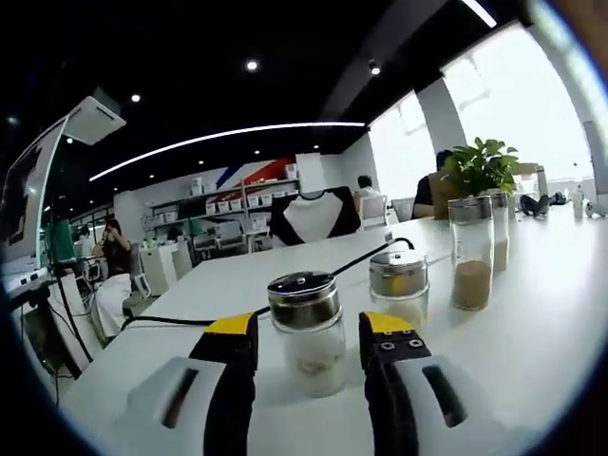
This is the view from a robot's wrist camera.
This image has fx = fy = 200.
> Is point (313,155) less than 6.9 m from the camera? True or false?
True.
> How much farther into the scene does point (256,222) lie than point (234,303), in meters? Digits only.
4.24
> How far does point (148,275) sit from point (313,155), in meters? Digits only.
4.67
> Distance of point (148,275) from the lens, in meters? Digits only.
2.16
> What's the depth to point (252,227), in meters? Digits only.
4.56
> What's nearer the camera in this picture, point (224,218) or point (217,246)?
point (217,246)
